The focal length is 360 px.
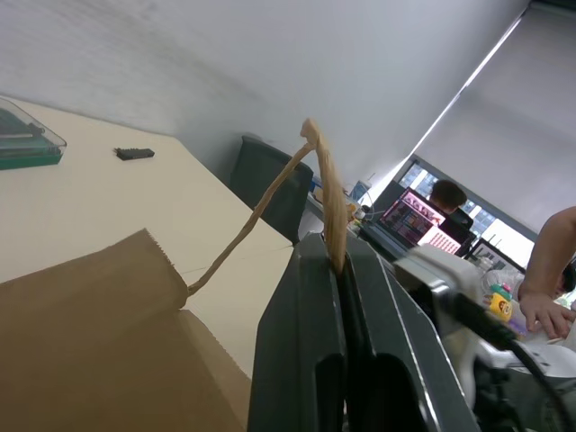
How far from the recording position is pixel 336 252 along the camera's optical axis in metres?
0.074

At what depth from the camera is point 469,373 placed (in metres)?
0.214

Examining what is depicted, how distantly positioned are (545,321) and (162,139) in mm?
1011

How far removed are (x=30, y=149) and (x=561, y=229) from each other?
1.173m

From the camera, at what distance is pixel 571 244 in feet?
3.060

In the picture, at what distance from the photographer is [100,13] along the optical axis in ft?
2.047

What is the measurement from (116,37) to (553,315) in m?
1.173

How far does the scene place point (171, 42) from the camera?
0.770m

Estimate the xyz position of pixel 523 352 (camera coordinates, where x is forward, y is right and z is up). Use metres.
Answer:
(0.191, 0.128, -0.073)

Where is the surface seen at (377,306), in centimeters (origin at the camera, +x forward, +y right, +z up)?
(6.4, 1.6, -1.6)

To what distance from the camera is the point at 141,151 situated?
0.630 metres

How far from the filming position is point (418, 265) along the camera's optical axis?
0.688 feet

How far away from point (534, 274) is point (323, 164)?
42.91 inches

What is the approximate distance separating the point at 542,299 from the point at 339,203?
1.076 m

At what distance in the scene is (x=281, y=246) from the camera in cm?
68.7

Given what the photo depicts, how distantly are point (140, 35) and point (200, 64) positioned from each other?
0.175 m

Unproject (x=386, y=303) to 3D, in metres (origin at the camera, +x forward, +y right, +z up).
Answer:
(0.065, 0.018, -0.016)

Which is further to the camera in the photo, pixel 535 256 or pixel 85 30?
pixel 535 256

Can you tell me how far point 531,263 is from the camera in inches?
37.46
